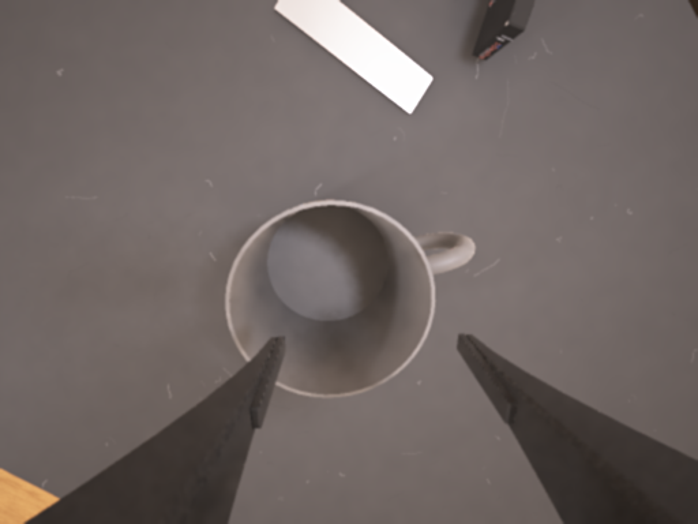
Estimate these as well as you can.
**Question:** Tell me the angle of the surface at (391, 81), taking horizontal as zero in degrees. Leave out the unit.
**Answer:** 0

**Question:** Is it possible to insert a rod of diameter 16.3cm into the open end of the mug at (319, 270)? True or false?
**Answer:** false

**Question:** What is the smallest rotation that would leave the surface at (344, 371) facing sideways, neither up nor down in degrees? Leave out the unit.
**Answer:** 2

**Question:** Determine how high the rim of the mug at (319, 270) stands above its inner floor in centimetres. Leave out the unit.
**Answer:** 7.7

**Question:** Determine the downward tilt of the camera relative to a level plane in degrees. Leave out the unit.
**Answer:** 75

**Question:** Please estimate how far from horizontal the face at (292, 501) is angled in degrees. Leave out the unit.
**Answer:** 0

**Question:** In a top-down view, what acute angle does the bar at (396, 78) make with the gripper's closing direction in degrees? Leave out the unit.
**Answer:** 33

